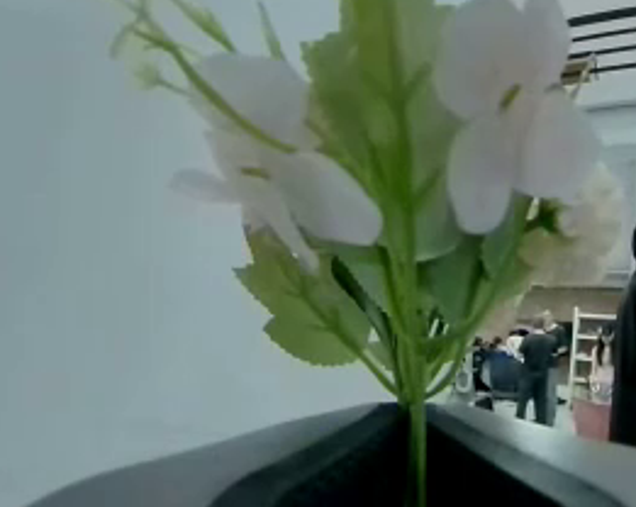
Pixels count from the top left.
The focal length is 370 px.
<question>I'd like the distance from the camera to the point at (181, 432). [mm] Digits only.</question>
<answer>287</answer>
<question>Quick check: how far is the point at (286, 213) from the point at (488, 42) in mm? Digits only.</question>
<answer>65</answer>
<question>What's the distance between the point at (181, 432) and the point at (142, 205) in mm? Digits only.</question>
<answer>180</answer>
